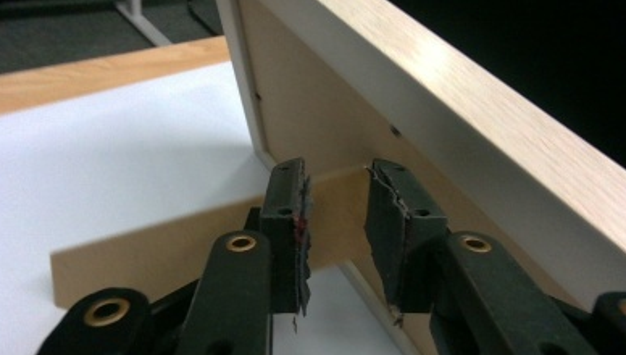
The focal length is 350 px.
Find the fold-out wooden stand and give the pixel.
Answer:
(165, 242)

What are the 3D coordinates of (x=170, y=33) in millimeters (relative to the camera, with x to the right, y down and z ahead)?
(-653, -661, 1579)

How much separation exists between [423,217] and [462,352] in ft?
0.088

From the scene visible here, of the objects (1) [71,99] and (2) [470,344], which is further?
(1) [71,99]

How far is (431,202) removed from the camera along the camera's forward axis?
3.25 inches

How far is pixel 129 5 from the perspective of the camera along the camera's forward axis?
5.077 ft

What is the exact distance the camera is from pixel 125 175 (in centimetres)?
27.2

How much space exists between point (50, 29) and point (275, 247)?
177.5cm

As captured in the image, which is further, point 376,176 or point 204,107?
point 204,107

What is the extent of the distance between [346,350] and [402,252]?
0.179 m

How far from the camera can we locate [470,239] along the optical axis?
0.073 meters

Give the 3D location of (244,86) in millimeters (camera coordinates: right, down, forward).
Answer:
(-49, -66, 251)

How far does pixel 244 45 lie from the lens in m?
0.224

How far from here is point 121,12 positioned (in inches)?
62.47

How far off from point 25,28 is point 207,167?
5.177 ft

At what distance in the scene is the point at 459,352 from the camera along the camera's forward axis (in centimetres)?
6.6

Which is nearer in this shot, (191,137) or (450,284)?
(450,284)

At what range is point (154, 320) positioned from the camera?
61 millimetres
